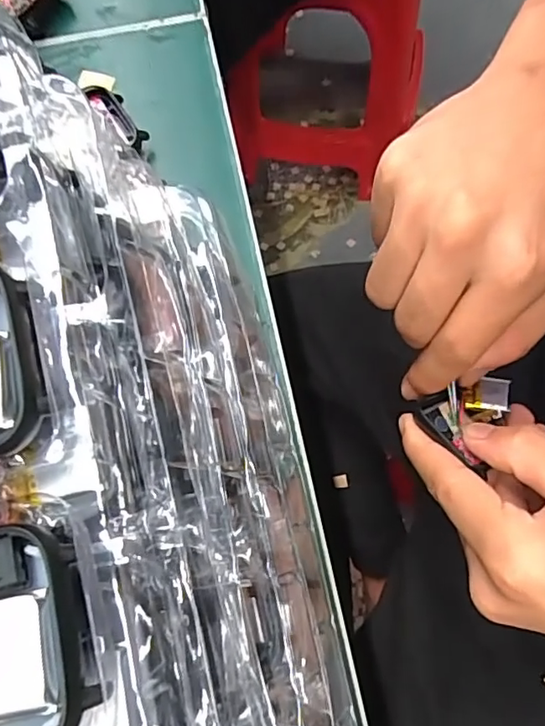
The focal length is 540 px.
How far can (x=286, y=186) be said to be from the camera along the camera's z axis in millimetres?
1151

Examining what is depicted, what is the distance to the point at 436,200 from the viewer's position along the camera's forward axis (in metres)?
0.211

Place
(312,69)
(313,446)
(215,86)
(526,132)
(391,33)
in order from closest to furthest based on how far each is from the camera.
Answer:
(526,132)
(215,86)
(313,446)
(391,33)
(312,69)

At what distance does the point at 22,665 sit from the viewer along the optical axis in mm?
82

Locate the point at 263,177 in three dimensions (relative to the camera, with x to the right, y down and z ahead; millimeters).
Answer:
(-19, -345, 1150)

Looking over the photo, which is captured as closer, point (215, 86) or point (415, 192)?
point (415, 192)

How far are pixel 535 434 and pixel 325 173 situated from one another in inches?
39.67

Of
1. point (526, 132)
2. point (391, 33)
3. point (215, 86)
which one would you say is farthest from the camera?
point (391, 33)

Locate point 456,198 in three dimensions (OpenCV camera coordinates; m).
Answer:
(0.065, -0.055, 0.206)

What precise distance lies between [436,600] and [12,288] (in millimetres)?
390

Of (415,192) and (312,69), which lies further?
(312,69)

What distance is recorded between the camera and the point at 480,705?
0.349 metres

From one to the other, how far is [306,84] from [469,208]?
117.2 centimetres

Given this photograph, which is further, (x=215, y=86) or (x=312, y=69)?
(x=312, y=69)

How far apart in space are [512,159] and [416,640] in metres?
0.327

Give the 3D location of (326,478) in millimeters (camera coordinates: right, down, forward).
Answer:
(64, 148, 636)

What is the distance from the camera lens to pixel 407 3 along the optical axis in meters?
0.912

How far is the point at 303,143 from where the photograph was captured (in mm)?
1029

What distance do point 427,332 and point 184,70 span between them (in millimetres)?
156

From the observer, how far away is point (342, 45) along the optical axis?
124.6 centimetres

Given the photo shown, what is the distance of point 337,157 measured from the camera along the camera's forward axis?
3.441 feet

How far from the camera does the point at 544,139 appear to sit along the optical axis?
21.5 cm

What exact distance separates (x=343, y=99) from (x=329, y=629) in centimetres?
126.3
